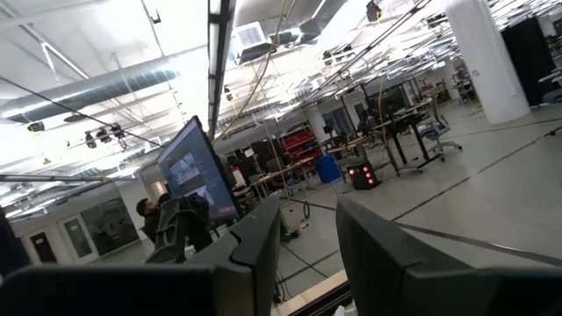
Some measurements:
(1) Looking at this photo, what's the depth of the surface at (15, 209)?
A: 1.81 m B: 2.79 m C: 4.30 m D: 6.62 m
Solution: C
(2) Can you tell how far the surface at (101, 24) is from the camera?
A: 4.15 m B: 2.82 m
Solution: B
(3) Estimate depth: the surface at (348, 247).
A: 0.09 m B: 0.02 m C: 0.04 m D: 0.01 m
Solution: A
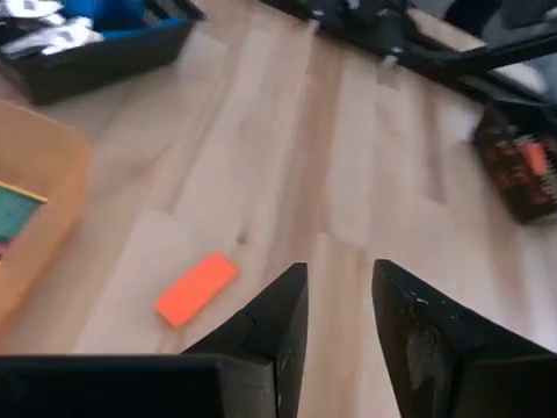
(4) Looking at this photo, what's the depth of the surface at (523, 310)?
A: 0.59 m B: 1.04 m C: 1.81 m D: 0.34 m
Solution: D
(5) Can you tell how far the surface at (143, 89) is from the camera?
A: 0.22 m B: 0.14 m C: 0.52 m D: 0.34 m
Solution: D
(6) Estimate depth: the surface at (233, 17).
A: 0.44 m B: 0.14 m C: 0.24 m
Solution: A
